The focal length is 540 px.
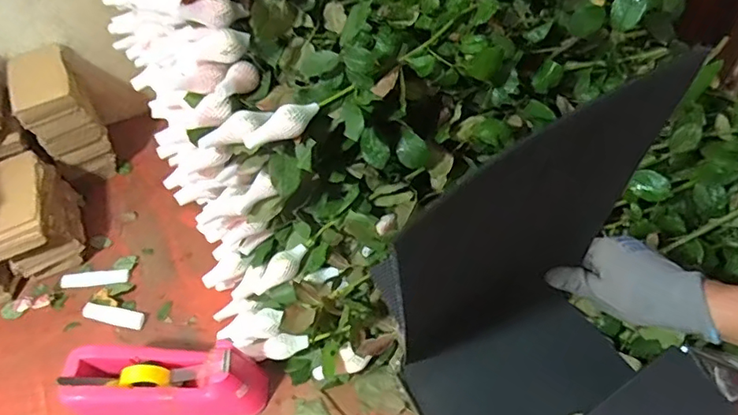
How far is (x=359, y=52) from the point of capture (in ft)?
1.802

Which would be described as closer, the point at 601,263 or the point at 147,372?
the point at 601,263

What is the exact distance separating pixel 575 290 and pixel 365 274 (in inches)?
9.66

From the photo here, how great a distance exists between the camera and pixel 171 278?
776 mm

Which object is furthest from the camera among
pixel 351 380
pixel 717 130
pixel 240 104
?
pixel 717 130

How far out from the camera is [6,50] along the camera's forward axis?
829mm

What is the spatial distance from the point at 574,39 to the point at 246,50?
44.6 centimetres

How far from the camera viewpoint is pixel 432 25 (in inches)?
25.38

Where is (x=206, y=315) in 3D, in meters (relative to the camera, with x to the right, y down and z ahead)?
(-0.221, 0.147, 0.733)

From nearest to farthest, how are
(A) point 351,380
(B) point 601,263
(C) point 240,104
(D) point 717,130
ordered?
(B) point 601,263, (C) point 240,104, (A) point 351,380, (D) point 717,130

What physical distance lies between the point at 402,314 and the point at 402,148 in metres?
0.193

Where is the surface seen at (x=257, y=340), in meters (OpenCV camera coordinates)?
(-0.135, 0.161, 0.648)

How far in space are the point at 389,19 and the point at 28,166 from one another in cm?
54.3

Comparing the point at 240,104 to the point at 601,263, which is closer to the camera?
the point at 601,263

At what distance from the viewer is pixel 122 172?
915mm

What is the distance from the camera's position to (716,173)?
69.4cm

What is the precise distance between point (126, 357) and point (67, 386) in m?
0.064

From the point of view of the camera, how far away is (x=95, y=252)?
2.646 ft

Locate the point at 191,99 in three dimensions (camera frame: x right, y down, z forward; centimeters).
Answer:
(-19.3, -11.8, 58.3)

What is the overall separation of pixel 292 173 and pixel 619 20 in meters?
0.465

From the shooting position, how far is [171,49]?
24.91 inches

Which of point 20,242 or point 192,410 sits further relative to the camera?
point 20,242

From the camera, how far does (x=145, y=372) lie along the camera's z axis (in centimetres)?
58.6
